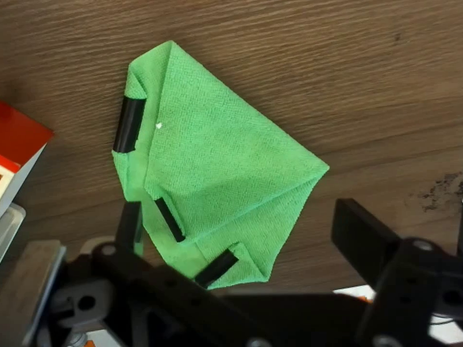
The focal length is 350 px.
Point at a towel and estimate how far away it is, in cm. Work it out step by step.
Pixel: (223, 140)
Opposite edges: (122, 114), (283, 243)
Size in pixels = √((283 − 122)² + (243 − 114)²) = 206 px
Actual size ≈ 18.4 cm
Distance = focal length × actual size ÷ size in pixels = 350 × 18.4 ÷ 206 = 31.3 cm
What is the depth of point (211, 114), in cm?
28.7
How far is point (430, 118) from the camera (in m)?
0.30
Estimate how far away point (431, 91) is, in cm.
29.2
